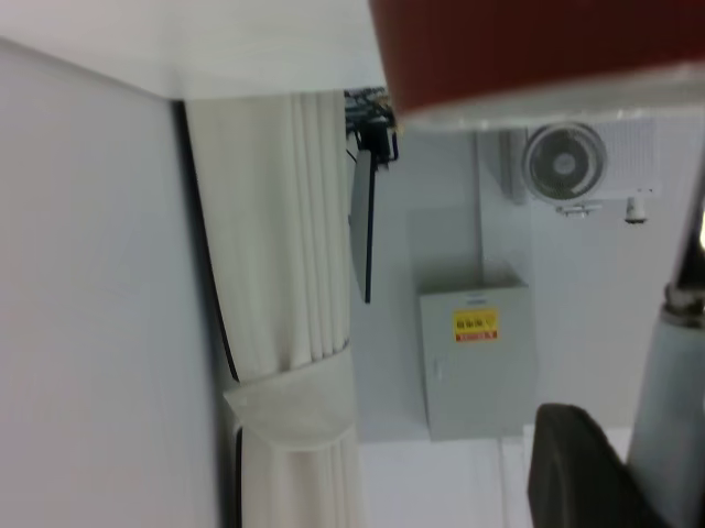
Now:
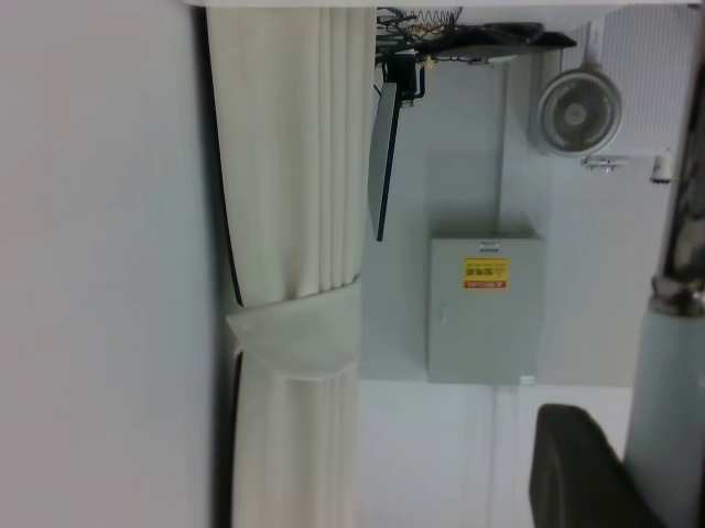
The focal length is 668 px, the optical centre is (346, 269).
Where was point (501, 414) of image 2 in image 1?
[507, 466]
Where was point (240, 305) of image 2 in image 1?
[236, 380]
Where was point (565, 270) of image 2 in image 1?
[554, 315]
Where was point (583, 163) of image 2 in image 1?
[558, 210]
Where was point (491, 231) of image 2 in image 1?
[477, 283]
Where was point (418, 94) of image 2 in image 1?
[391, 157]
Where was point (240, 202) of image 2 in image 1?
[229, 281]
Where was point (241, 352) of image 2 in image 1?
[241, 428]
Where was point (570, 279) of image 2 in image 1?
[559, 324]
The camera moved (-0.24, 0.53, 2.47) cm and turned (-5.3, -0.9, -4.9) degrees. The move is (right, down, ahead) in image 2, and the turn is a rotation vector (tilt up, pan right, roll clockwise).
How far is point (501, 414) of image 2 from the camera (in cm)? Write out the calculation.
Match in image 1: (507, 466)
Lens distortion: small
With the camera's turn undone = (507, 466) rotated by (5.3, 0.9, 4.9) degrees = (500, 414)
Disparity in x = 500 - 501 = -1 px, too small to triangulate
Estimated depth ≈ 307.3 cm
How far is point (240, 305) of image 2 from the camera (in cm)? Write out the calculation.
Match in image 1: (236, 380)
Lens distortion: small
With the camera's turn undone = (236, 380) rotated by (5.3, 0.9, 4.9) degrees = (241, 308)
Disparity in y = 308 - 305 = 3 px, too small to triangulate
Estimated depth ≈ 76.1 cm
